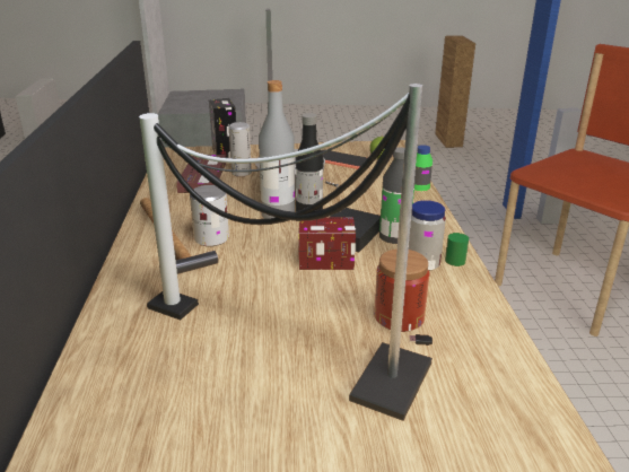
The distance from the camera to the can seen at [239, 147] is 58 in.
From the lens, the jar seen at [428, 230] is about 42 in away.
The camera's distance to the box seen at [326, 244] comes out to 43 in.
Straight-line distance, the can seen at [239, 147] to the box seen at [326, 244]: 20 in.
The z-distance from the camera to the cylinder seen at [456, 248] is 44 in.
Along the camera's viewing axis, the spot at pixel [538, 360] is 36 in out.
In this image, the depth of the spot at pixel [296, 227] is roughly 50 in.
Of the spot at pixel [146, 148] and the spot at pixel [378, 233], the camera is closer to the spot at pixel [146, 148].
